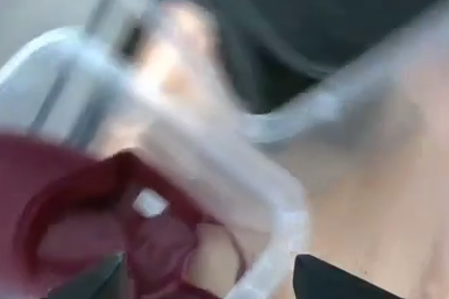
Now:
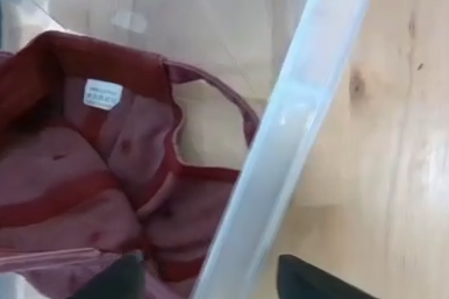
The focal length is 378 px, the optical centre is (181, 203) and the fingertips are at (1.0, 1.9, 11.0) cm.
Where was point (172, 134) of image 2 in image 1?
[186, 255]
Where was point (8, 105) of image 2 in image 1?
[84, 188]
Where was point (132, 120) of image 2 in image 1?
[163, 232]
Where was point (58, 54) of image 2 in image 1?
[132, 165]
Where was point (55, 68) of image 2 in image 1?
[126, 173]
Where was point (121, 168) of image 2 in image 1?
[139, 263]
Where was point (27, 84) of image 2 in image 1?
[102, 178]
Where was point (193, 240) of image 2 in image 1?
out of view
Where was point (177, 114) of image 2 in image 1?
[195, 242]
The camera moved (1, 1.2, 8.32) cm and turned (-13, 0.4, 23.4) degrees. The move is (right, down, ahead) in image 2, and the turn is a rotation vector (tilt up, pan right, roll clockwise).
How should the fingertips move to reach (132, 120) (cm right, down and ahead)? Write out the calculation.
Match in image 1: (163, 232)
Lens distortion: small
Corrected for the turn = (163, 232) rotated by (13, -0.4, -23.4) degrees = (156, 154)
Parallax in y = 154 - 120 = 34 px
Pixels from centre = 154 - 203 = -49 px
Depth = (focal length * move down - pixels from centre * move ahead) / parallax = (378 * 1.2 - (-49) * 8.32) / 34 = (453.6 - (-407.68)) / 34 = 861.28 / 34 = 25.3 cm
Right of the camera = (x - centre x) * depth / focal length = (132 - 181) * 25.3 / 378 = -3.3 cm
Down from the camera = (y - centre y) * depth / focal length = (120 - 203) * 25.3 / 378 = -5.6 cm
Offset = (right, down, depth) - fingertips = (-3.3, -5.6, 25.3) - (1.0, 1.9, 11.0) = (-4.3, -7.5, 14.3) cm
Between the fingers? no
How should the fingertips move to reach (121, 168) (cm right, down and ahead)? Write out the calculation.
Match in image 1: (139, 263)
Lens distortion: small
Corrected for the turn = (139, 263) rotated by (13, -0.4, -23.4) degrees = (147, 191)
Parallax in x = 147 - 121 = 26 px
Pixels from centre = 147 - 181 = -34 px
Depth = (focal length * move right - pixels from centre * move ahead) / parallax = (378 * 1 - (-34) * 8.32) / 26 = (378 - (-282.88)) / 26 = 660.88 / 26 = 25.4 cm
Right of the camera = (x - centre x) * depth / focal length = (121 - 181) * 25.4 / 378 = -4.0 cm
Down from the camera = (y - centre y) * depth / focal length = (168 - 203) * 25.4 / 378 = -2.4 cm
Offset = (right, down, depth) - fingertips = (-4.0, -2.4, 25.4) - (1.0, 1.9, 11.0) = (-5.0, -4.3, 14.4) cm
Between the fingers? no
